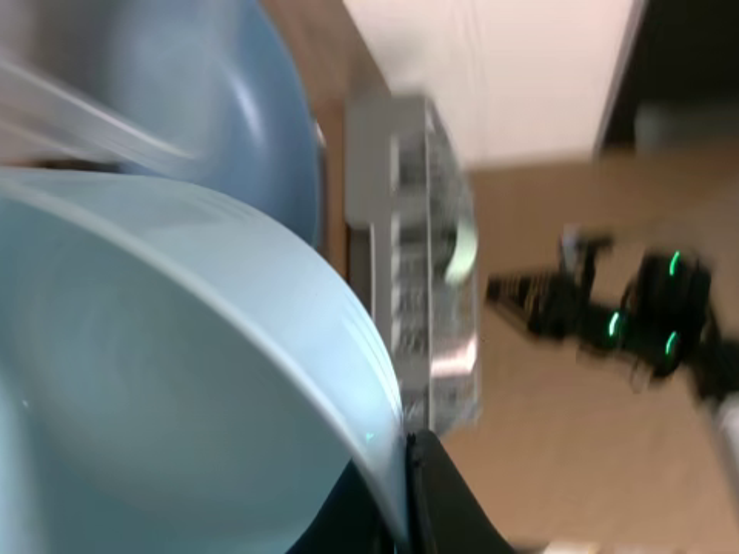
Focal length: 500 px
The nearer to the camera, of the surface at (561, 447) and the surface at (578, 271), is the surface at (578, 271).
Looking at the surface at (615, 380) and the surface at (257, 57), the one further back is the surface at (615, 380).
For the surface at (368, 159) versus the surface at (545, 230), closer to the camera is the surface at (368, 159).
The surface at (491, 407) is at a depth of 108.2 centimetres.
The surface at (545, 230) and the surface at (257, 57) sit about 91.1 centimetres from each other.
